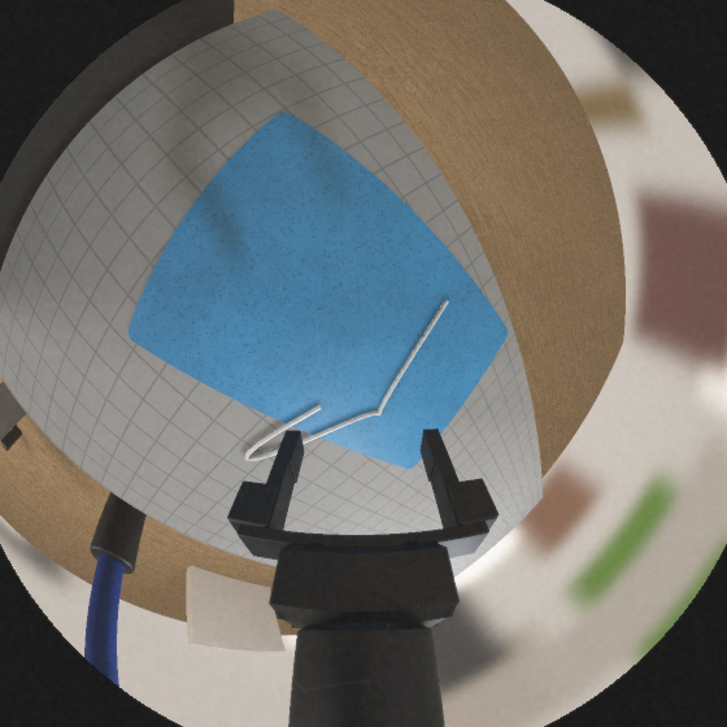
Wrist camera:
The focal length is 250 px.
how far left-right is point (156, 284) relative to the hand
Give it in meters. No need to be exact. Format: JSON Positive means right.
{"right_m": -0.16}
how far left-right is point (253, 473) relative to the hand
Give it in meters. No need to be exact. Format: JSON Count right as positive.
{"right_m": -0.11}
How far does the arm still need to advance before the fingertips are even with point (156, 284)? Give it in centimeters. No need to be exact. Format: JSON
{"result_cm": 4}
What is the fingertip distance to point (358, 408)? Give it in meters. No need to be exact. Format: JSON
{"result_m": 0.10}
